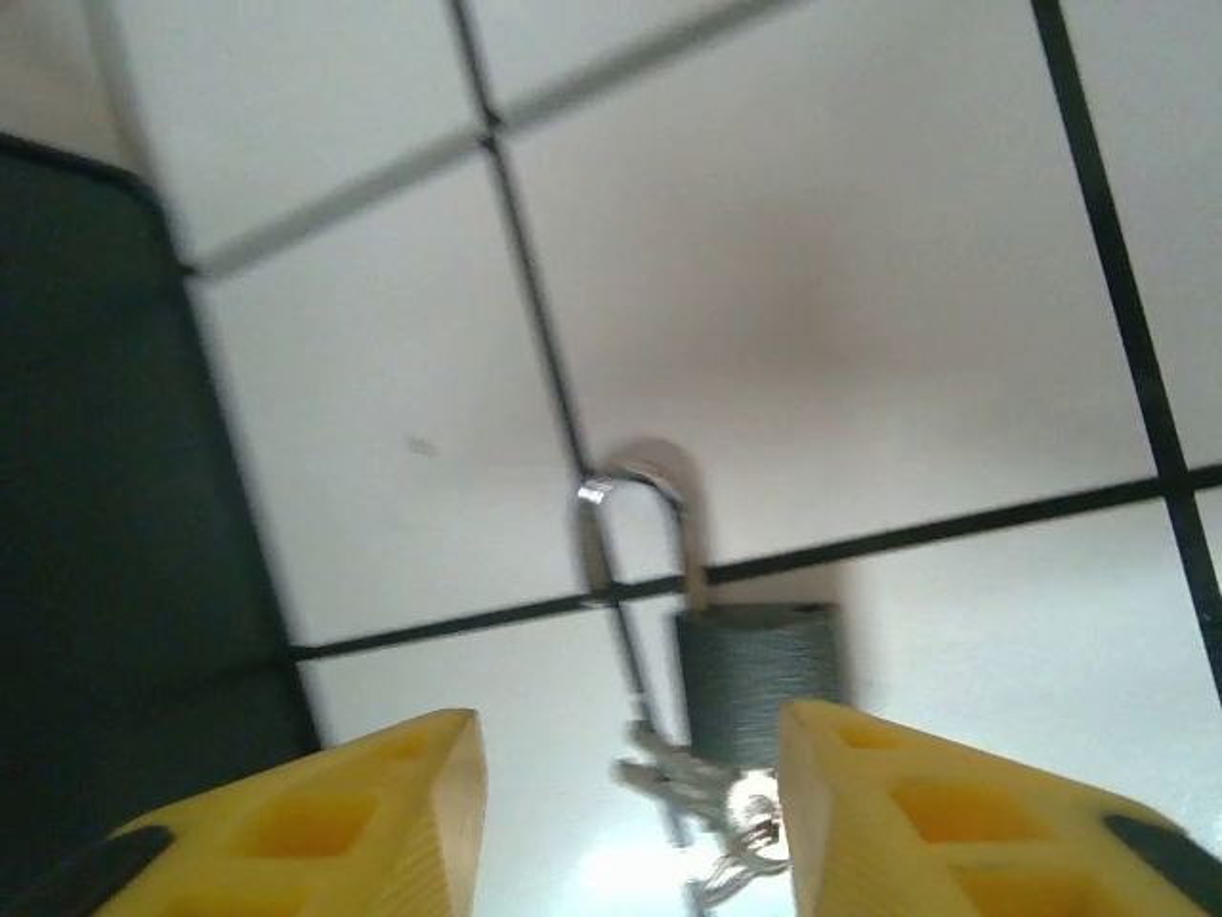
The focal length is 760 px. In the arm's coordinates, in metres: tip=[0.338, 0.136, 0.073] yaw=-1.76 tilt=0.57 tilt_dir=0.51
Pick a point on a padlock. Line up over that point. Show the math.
Padlock: at (758, 679)
Where the gripper would land: (725, 646)
Error right in the image ≈ 0.006 m
Error up in the image ≈ -0.005 m
Image right, in the arm's axes = (cos(yaw), sin(yaw)) = (cos(-1.76), sin(-1.76)) = (-0.188, -0.982)
Image up, in the arm's axes = (-sin(yaw), cos(yaw)) = (0.982, -0.188)
Move = error right * image right + error up * image up = 0.006 * (-0.188, -0.982) + (-0.005) * (0.982, -0.188) = (-0.006, -0.005) m
Target = tip + move = (0.338, 0.136) + (-0.006, -0.005) = (0.332, 0.131) m
Length of the move = sqrt((-0.006)^2 + (-0.005)^2) = 0.008 m
Already lined up (within 0.02 m)? 0.008 < 0.02, so yes
